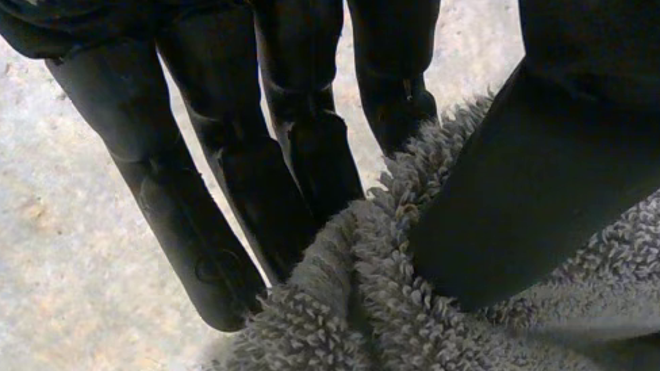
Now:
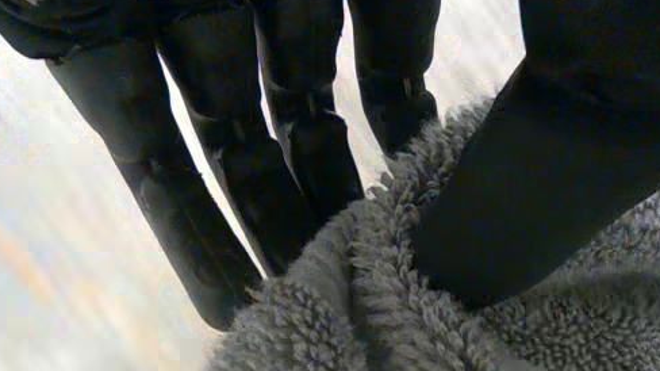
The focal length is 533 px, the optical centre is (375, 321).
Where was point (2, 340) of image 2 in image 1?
out of view
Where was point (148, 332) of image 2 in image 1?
out of view
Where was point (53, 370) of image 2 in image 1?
out of view
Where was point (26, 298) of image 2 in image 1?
out of view
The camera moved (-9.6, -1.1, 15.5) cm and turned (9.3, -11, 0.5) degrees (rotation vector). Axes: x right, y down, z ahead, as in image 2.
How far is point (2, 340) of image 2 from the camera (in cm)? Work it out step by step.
In image 1: out of view, so can't triangulate
Depth by eye ~ 51.2 cm
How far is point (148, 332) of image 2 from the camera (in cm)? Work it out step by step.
In image 1: out of view, so can't triangulate
Depth by eye ~ 52.9 cm
